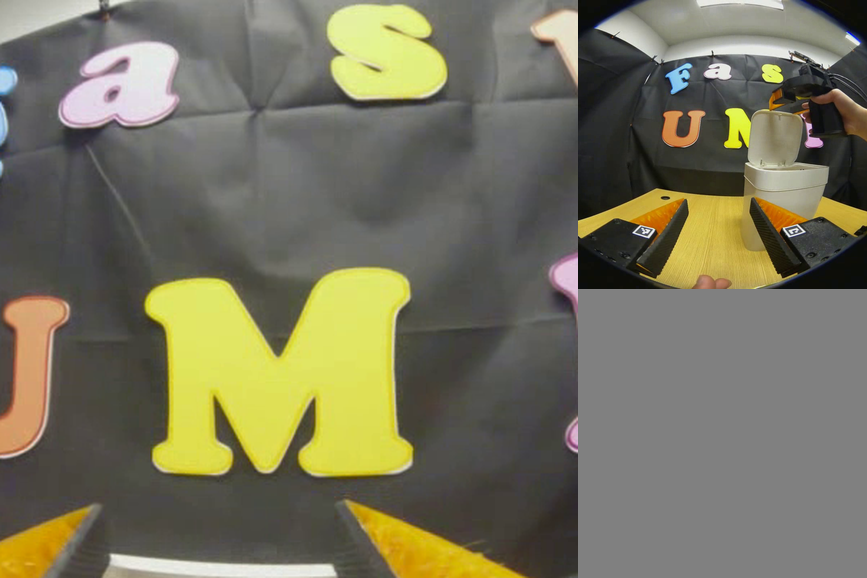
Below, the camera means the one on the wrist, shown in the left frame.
Going by depth from the camera, is the point at x=490, y=364 the nearer one relative to the point at x=453, y=61? (Y/N)

Y.

What is the depth value of the point at x=17, y=250?

25.9 inches.

Is the point at x=397, y=227 nearer to the point the photo was taken from than the point at x=422, y=568? (Y/N)

N.

At what distance from the camera does the point at x=85, y=382 appear?

23.6 inches.

Please report the distance between the lens and the point at x=73, y=346.

24.1 inches.

